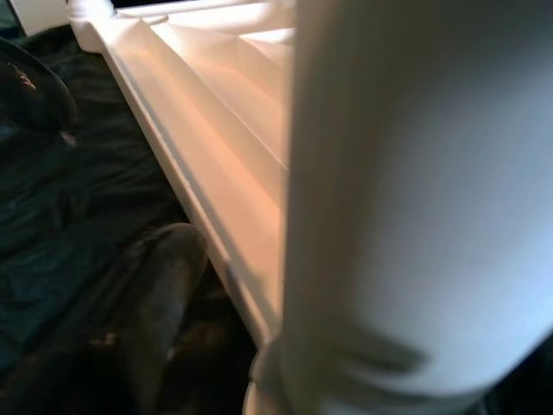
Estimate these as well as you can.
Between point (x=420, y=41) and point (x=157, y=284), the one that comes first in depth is point (x=420, y=41).
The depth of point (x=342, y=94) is 61mm.
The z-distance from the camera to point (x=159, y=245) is 82mm.
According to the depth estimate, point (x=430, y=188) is 40mm from the camera.
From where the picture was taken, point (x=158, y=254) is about 77mm away.
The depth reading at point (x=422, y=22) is 51mm.
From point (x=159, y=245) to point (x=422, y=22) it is 69mm.
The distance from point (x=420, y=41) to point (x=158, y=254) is 65mm.
